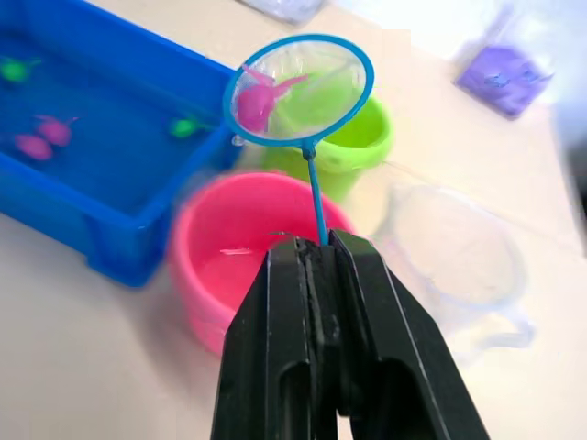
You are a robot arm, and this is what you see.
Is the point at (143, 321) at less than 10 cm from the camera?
No.

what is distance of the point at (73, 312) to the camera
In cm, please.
23.0 cm or so.

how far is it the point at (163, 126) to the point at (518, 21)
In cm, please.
Estimated: 62.7 cm.

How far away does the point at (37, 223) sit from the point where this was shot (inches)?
Roughly 9.6 in from the viewpoint.

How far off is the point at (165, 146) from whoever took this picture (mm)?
Looks like 319 mm.

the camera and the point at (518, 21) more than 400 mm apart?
Yes.

